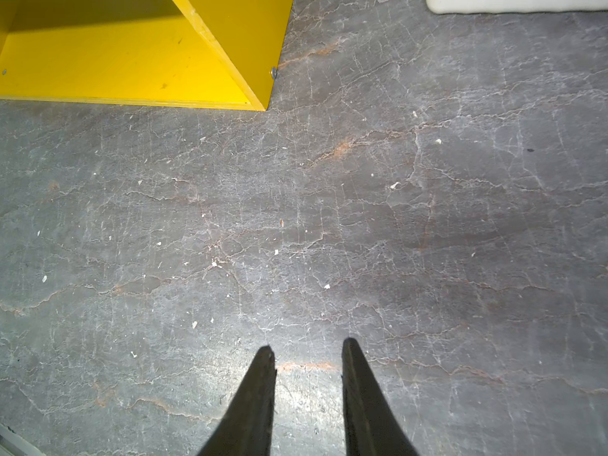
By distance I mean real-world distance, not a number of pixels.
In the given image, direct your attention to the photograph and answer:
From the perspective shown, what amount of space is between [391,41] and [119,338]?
378 mm

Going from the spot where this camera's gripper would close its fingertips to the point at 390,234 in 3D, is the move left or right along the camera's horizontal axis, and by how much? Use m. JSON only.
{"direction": "right", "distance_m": 0.069}

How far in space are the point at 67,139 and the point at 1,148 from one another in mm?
147

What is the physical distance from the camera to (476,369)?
0.175 m

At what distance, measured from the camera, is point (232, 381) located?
222mm

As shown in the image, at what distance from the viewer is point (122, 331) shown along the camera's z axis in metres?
0.264

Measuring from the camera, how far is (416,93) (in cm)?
21.5

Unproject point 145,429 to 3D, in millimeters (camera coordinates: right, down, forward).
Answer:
(-146, 173, 239)

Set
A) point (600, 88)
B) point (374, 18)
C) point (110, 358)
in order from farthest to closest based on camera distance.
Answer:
point (110, 358)
point (374, 18)
point (600, 88)

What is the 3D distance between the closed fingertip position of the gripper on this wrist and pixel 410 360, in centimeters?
12.6

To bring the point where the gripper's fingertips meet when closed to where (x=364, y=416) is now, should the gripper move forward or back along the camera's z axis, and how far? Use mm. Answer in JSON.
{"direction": "back", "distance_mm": 32}

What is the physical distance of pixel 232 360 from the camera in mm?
225

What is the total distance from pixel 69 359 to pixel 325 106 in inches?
14.35

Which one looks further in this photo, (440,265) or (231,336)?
(231,336)

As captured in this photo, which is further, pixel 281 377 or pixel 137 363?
pixel 137 363

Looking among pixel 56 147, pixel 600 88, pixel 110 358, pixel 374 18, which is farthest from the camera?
pixel 56 147

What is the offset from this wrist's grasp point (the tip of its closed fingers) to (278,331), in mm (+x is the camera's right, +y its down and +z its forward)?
(-22, 33, 121)

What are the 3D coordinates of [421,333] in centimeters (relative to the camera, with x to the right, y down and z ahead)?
(8.5, 7.1, 18.8)

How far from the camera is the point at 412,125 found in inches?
8.37

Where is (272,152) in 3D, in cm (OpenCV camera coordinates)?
(-3.1, -6.9, 24.6)

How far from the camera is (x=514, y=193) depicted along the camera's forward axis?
0.184 m

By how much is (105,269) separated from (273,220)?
205 millimetres

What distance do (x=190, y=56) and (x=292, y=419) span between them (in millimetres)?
352

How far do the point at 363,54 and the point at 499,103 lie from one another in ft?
0.394

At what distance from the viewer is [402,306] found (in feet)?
0.636

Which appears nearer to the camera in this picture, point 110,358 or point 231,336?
point 231,336

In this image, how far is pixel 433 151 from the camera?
0.204 metres
